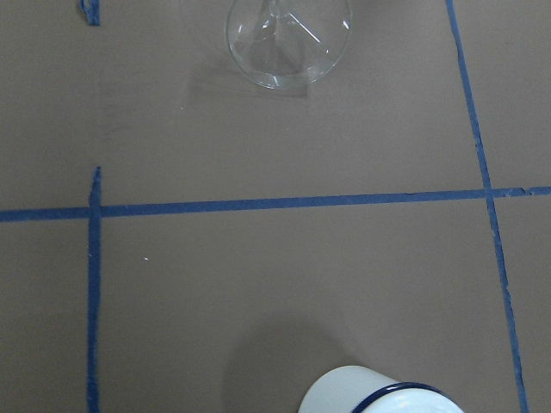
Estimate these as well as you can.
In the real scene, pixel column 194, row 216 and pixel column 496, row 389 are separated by 321mm, point to point.
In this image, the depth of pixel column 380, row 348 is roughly 365mm.
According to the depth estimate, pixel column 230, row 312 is 329mm from the camera.
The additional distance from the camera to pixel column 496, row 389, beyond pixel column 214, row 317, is 70mm.
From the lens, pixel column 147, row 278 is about 318mm away.
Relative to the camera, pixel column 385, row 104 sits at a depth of 421mm.
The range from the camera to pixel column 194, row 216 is 338mm.
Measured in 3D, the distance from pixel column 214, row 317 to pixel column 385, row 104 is 258mm.
